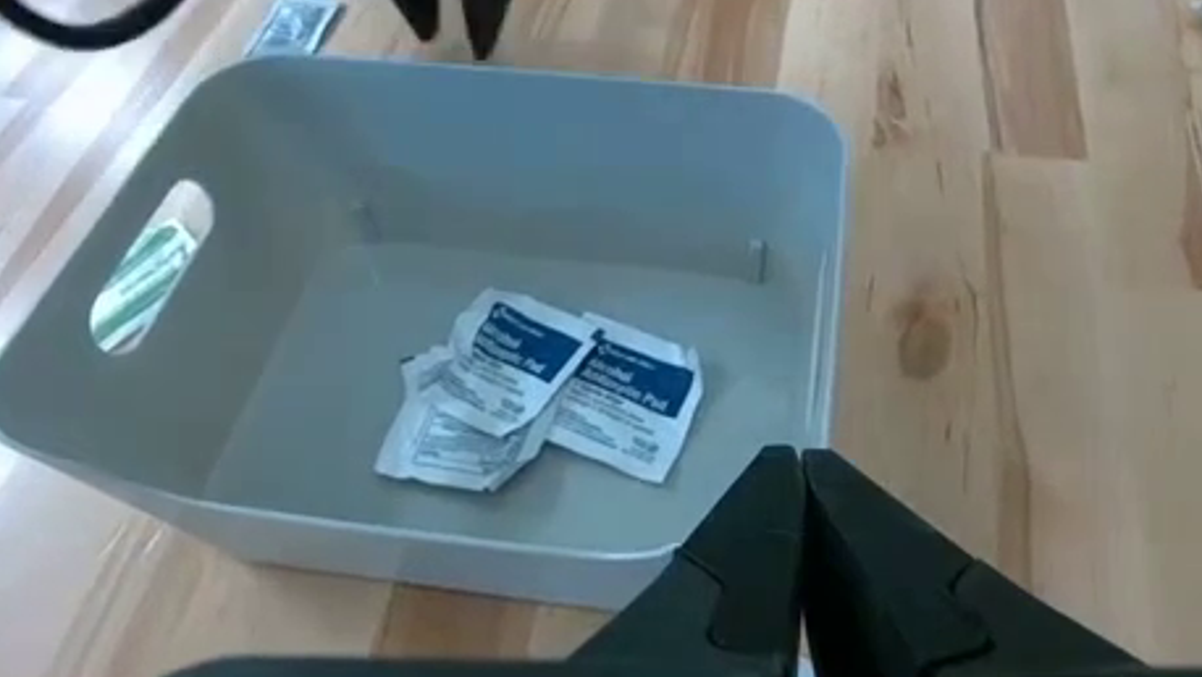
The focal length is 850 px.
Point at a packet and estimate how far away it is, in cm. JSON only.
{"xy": [633, 392], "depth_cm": 27.8}
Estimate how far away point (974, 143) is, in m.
0.35
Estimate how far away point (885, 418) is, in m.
0.28
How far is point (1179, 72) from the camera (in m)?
0.38
